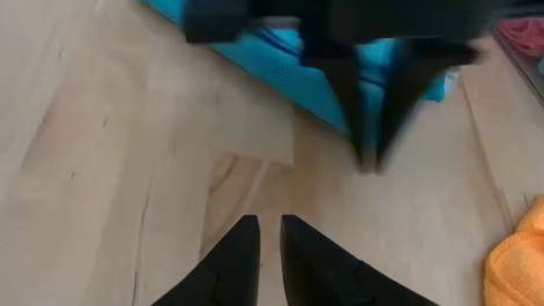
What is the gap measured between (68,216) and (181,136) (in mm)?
71

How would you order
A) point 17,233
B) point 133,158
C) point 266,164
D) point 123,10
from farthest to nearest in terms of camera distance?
1. point 123,10
2. point 266,164
3. point 133,158
4. point 17,233

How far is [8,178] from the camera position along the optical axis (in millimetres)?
164

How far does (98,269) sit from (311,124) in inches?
5.77

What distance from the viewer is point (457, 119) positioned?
0.282 m

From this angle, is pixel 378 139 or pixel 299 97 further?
pixel 299 97

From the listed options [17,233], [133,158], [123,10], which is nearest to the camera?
[17,233]

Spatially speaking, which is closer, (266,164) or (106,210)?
(106,210)

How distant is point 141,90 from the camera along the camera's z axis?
214 mm

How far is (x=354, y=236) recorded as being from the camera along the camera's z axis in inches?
8.04

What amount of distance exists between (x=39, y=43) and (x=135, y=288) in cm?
15.6

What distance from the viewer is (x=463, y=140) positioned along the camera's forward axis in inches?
10.71

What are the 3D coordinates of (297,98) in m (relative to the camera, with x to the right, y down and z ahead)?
(0.015, -0.033, 0.237)

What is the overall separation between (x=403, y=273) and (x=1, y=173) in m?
0.206

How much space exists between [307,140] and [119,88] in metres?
0.115

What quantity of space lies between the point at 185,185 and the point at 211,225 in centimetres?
2.5

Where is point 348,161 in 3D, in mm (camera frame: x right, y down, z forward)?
(45, 5, 232)

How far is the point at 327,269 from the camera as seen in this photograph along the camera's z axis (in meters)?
0.073

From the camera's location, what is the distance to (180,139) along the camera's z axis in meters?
0.205

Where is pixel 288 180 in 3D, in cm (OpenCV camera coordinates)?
(0.8, 1.6, 21.1)

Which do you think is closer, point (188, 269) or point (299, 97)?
point (188, 269)

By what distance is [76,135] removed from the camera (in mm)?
187

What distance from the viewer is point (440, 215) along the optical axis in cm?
23.0
